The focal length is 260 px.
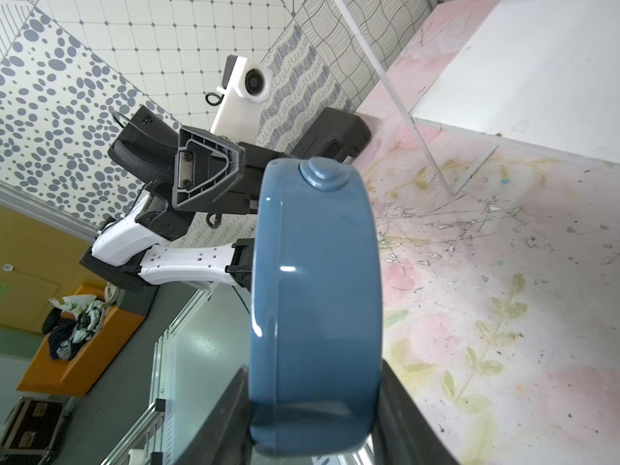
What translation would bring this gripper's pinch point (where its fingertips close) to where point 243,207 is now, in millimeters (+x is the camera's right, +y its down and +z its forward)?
(-67, -73, 165)

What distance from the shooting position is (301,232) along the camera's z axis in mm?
86

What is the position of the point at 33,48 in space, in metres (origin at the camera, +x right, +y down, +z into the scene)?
(-0.510, -0.316, 0.469)

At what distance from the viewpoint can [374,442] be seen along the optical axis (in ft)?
0.291

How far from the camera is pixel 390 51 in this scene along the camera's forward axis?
2.412ft

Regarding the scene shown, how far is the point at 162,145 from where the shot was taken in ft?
0.907

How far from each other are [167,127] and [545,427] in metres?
0.470

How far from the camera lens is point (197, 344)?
71.6cm

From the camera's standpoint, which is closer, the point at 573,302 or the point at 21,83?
the point at 573,302

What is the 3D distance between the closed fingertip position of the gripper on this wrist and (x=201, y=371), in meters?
0.667

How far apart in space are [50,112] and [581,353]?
2.925ft

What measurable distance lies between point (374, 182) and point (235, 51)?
425 mm

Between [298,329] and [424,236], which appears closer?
[298,329]

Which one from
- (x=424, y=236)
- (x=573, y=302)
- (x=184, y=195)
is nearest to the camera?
(x=184, y=195)

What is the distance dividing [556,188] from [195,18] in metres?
0.693

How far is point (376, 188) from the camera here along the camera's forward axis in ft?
1.735

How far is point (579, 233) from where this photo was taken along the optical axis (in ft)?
0.945

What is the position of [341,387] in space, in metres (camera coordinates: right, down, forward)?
(0.010, 0.044, 0.080)

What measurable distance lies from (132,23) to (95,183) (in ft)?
1.081

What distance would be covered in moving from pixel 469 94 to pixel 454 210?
6.91 inches

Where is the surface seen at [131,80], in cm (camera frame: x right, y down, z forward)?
(-37.8, -29.9, 54.2)

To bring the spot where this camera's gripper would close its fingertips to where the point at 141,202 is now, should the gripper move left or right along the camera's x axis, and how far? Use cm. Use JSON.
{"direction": "left", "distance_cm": 23.0}

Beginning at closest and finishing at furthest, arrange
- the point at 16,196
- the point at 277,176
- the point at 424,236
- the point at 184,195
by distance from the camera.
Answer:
the point at 277,176, the point at 184,195, the point at 424,236, the point at 16,196

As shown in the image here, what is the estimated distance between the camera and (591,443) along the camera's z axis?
0.225 metres

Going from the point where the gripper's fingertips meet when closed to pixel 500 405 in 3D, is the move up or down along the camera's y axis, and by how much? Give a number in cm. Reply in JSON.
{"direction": "down", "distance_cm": 11.7}

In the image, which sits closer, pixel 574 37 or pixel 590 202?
pixel 574 37

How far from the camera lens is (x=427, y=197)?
17.30 inches
